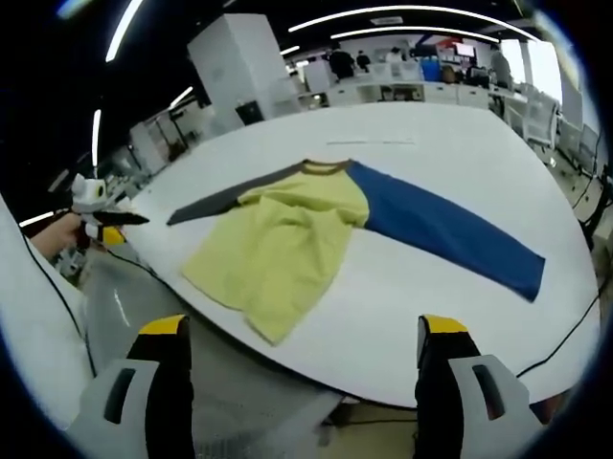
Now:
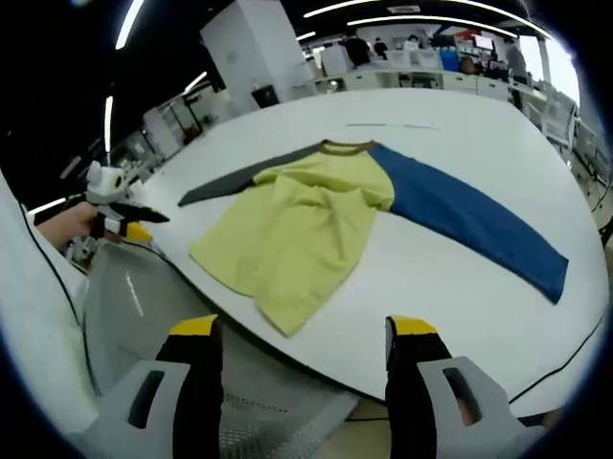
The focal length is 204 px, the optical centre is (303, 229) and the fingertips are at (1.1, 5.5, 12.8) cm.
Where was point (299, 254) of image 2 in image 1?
[281, 270]
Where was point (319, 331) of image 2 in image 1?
[304, 339]
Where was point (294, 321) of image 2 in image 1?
[279, 331]
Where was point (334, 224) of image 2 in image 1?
[313, 241]
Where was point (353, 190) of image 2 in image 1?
[331, 209]
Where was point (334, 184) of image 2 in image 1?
[313, 203]
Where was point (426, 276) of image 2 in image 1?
[400, 286]
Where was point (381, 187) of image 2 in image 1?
[357, 205]
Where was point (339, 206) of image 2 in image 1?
[318, 224]
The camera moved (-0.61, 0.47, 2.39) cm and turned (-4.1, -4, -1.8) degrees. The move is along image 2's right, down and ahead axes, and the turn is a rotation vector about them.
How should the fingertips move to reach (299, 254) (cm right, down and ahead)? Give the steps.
In image 1: (281, 270)
Lens distortion: small
Without the rotation = (281, 270) rotated by (4.1, 4, 1.8) degrees = (294, 254)
Parallax in x = 294 - 299 = -5 px, too small to triangulate
Depth ≈ 25.7 cm
Right of the camera = (x - centre x) * depth / focal length = (299 - 303) * 25.7 / 204 = -0.5 cm
Down from the camera = (y - centre y) * depth / focal length = (254 - 229) * 25.7 / 204 = 3.1 cm
Offset = (right, down, depth) - fingertips = (-0.5, 3.1, 25.7) - (1.1, 5.5, 12.8) = (-1.6, -2.4, 12.9) cm
Would closing now pinch that exact spot? no
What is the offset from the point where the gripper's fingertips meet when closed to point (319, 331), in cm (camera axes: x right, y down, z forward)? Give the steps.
In image 1: (304, 339)
Lens distortion: too large to triangulate
Depth ≈ 18.9 cm
Right of the camera ≈ 1.7 cm
Down from the camera ≈ 10.4 cm
Offset = (right, down, depth) - fingertips = (1.7, 10.4, 18.9) - (1.1, 5.5, 12.8) = (0.6, 4.9, 6.1) cm
Would closing now pinch that exact spot? no
